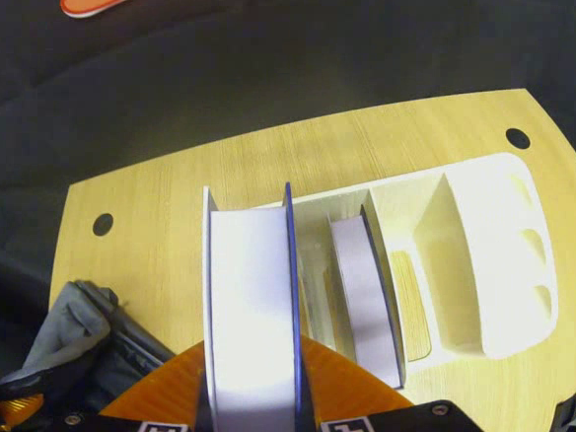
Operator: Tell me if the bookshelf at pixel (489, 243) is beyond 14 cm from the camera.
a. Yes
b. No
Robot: a
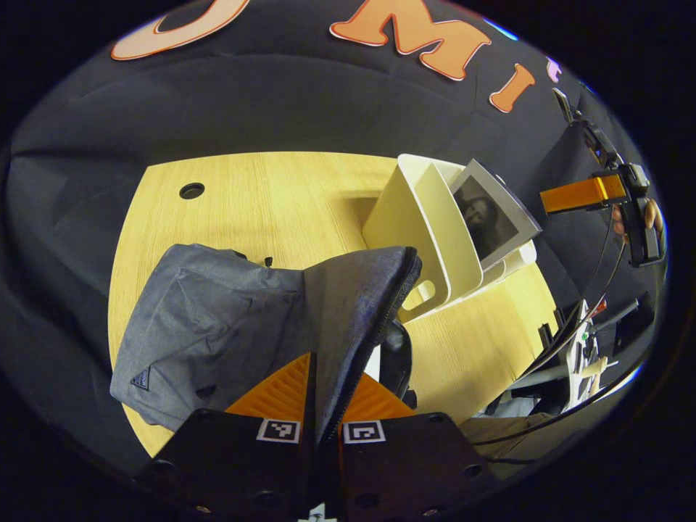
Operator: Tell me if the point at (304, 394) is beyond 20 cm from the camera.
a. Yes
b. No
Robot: b
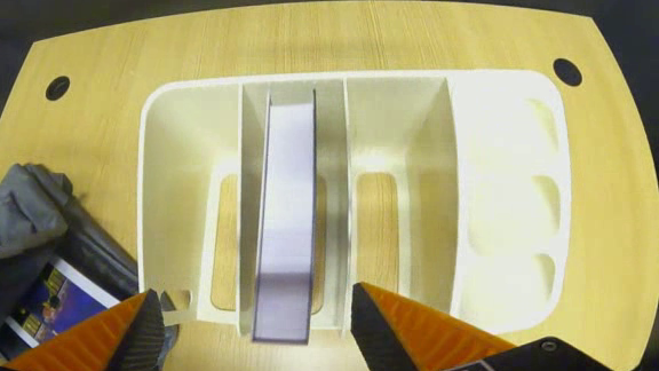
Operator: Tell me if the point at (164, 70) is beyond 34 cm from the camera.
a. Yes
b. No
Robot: a
